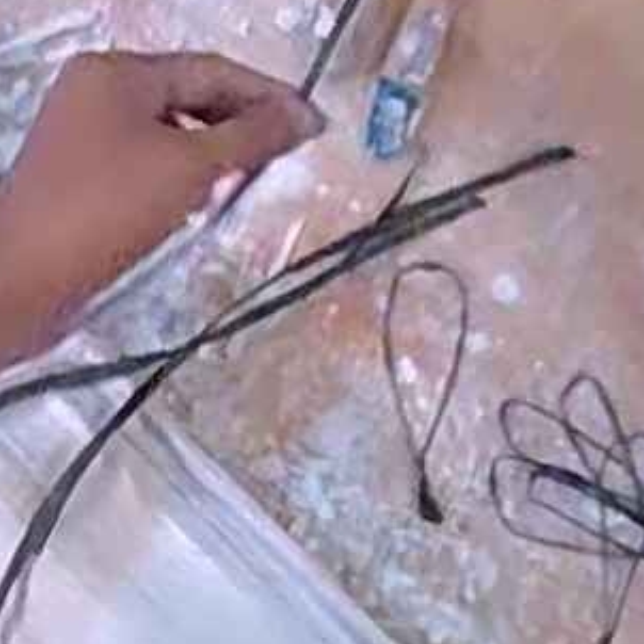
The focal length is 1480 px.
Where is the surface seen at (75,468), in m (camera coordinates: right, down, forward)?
(-0.098, 0.058, 0.588)

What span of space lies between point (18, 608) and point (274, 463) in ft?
0.44

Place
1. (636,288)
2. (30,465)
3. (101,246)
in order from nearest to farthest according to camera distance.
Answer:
(101,246) → (30,465) → (636,288)

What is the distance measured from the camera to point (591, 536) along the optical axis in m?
0.65

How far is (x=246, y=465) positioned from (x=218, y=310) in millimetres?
71

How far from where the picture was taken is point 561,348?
674 mm

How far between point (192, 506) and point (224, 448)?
5.6 centimetres

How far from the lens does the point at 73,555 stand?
589 millimetres

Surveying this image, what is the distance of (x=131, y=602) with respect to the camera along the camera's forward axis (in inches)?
23.35

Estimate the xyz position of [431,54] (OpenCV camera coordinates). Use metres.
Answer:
(0.052, -0.126, 0.698)

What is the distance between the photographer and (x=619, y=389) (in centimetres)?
66.8

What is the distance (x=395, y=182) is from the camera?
2.260 ft

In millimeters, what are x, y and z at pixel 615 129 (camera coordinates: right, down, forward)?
(139, -91, 703)

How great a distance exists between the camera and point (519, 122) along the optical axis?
2.294 feet

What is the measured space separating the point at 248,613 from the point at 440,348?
0.15 m

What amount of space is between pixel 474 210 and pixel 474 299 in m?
0.04

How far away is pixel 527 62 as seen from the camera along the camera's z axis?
27.80 inches

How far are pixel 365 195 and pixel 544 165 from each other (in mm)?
86

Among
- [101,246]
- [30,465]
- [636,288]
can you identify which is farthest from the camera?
[636,288]

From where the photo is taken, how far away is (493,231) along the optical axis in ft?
2.26

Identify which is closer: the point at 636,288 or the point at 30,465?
the point at 30,465
